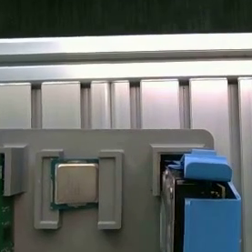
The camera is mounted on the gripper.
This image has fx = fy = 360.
viewer distance to the long thin green memory stick near (1, 243):
0.26 m
the small square silver chip near (76, 184) range from camera:
0.27 m
camera range gap the point at (171, 4) over the point at (181, 222):
0.99 m
the point at (207, 3) camera range:
1.11 m
